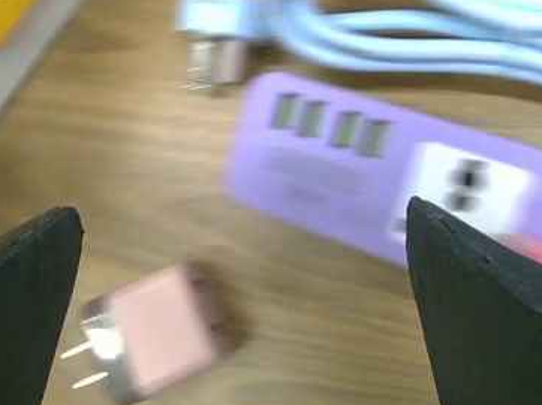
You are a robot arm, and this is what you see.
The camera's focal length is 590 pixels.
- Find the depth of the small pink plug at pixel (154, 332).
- 21.1 cm
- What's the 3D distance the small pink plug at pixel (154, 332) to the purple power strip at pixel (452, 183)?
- 11.5 cm
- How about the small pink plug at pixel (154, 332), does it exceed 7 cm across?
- No
